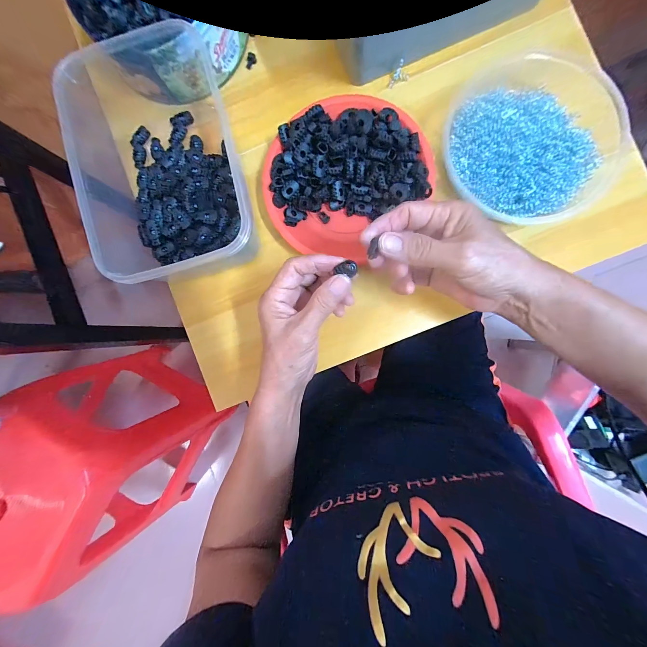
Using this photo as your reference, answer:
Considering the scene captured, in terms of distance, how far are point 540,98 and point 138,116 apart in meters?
0.50

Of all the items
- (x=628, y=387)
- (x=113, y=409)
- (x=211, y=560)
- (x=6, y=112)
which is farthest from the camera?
(x=113, y=409)

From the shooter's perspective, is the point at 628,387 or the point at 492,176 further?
the point at 492,176

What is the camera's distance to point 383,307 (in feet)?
1.13

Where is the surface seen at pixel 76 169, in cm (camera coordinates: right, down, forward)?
(-25.1, -15.7, 27.9)

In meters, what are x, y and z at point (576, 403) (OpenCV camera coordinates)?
(0.483, 0.152, 0.523)

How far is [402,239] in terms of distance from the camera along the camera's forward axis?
211 millimetres

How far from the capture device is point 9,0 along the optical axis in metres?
0.42

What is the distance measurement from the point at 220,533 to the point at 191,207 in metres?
0.37

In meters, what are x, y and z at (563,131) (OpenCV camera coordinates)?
(0.265, -0.212, 0.303)

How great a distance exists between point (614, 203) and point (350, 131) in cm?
33.3

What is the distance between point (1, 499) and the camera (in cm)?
46.1

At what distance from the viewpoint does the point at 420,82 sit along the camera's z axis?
1.117ft

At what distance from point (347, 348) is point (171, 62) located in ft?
1.27

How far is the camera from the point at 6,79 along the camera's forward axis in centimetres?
44.1

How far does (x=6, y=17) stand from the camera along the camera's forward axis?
42.0cm

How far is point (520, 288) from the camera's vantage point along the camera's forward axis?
20.5cm

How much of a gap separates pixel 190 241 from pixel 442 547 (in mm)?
375

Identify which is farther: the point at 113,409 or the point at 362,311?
the point at 113,409

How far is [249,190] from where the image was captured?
35.1 cm

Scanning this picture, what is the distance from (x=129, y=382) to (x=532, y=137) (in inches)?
42.51

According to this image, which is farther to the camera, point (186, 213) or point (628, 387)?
point (186, 213)

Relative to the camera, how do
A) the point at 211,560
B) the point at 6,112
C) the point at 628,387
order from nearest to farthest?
the point at 628,387
the point at 211,560
the point at 6,112
